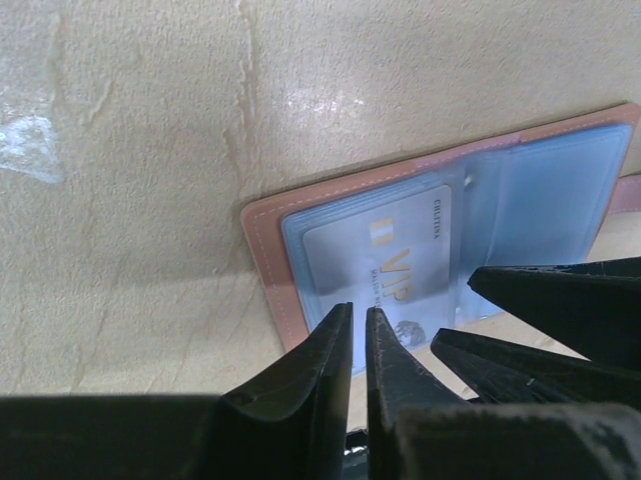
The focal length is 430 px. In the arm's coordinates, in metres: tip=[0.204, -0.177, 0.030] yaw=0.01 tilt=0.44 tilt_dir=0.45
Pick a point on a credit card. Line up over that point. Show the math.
Credit card: at (377, 250)
Spot straight below the gripper: (341, 280)
Error right in the image ≈ 0.014 m
Error up in the image ≈ 0.011 m
Image right, in the arm's axes = (cos(yaw), sin(yaw)) = (cos(0.01), sin(0.01)) = (1.000, 0.010)
Image up, in the arm's axes = (-sin(yaw), cos(yaw)) = (-0.010, 1.000)
Move = error right × image right + error up × image up = 0.014 × (1.000, 0.010) + 0.011 × (-0.010, 1.000) = (0.014, 0.011) m
Goal = tip + move = (0.204, -0.177) + (0.014, 0.011) = (0.218, -0.166) m
Distance to move = √(0.014² + 0.011²) = 0.018 m
Lined up already (within 0.02 m)? 0.018 < 0.02, so yes
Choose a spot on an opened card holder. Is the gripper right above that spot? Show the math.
Opened card holder: at (264, 261)
Spot straight below the gripper: (341, 280)
Error right in the image ≈ -0.026 m
Error up in the image ≈ 0.015 m
Image right, in the arm's axes = (cos(yaw), sin(yaw)) = (cos(0.01), sin(0.01)) = (1.000, 0.010)
Image up, in the arm's axes = (-sin(yaw), cos(yaw)) = (-0.010, 1.000)
Move = error right × image right + error up × image up = -0.026 × (1.000, 0.010) + 0.015 × (-0.010, 1.000) = (-0.026, 0.015) m
Goal = tip + move = (0.204, -0.177) + (-0.026, 0.015) = (0.178, -0.162) m
Distance to move = √((-0.026)² + 0.015²) = 0.030 m
Lined up (within 0.02 m)? 0.030 ≥ 0.02, so no
